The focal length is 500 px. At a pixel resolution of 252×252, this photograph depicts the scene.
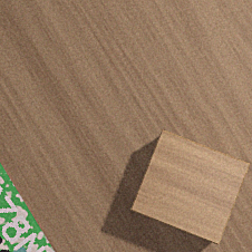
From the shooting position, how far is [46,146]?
11.88 inches

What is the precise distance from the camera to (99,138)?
0.971 feet

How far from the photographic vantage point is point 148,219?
0.289 meters

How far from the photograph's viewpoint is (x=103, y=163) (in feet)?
0.968

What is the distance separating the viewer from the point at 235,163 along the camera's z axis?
25.5 cm

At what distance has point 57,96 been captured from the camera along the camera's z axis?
0.302 metres
